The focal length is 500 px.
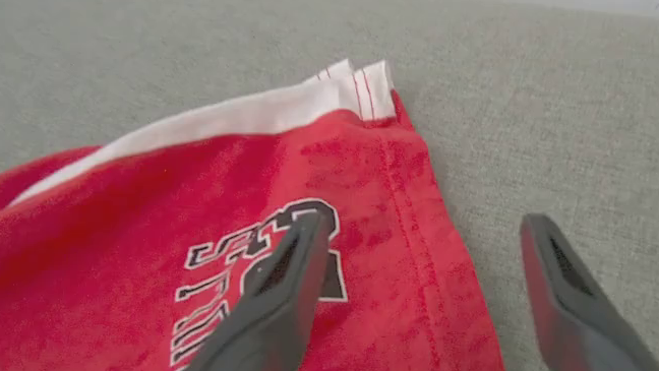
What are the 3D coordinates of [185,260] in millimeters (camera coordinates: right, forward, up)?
(-48, 181, -26)

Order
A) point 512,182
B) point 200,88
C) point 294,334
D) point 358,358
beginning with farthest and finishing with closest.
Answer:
point 200,88 → point 512,182 → point 358,358 → point 294,334

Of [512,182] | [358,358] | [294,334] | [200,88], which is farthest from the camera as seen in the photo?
[200,88]

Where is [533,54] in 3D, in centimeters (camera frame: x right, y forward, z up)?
(9.4, 22.0, 6.1)

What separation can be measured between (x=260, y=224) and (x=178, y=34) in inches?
7.65

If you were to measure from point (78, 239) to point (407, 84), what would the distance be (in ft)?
0.465

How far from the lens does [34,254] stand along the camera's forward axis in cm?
18.3

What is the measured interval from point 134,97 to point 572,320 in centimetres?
26.1

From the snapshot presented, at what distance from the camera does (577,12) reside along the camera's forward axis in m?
0.234

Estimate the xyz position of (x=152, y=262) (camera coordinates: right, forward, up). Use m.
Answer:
(-0.059, 0.185, -0.027)

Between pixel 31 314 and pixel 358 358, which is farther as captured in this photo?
pixel 31 314

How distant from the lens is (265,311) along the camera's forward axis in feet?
0.280

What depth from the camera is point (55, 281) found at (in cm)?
18.5

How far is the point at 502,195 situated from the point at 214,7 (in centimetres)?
24.9

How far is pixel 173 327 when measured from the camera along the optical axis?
6.47 inches

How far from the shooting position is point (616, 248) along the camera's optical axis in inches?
5.58

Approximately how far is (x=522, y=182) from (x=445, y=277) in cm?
4.9

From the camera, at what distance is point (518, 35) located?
23.4cm

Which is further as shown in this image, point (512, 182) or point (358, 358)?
point (512, 182)

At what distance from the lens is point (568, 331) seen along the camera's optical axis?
76 millimetres

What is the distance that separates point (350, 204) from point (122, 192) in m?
0.078

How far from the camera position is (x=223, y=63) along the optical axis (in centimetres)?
28.7

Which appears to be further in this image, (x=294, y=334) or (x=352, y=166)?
(x=352, y=166)
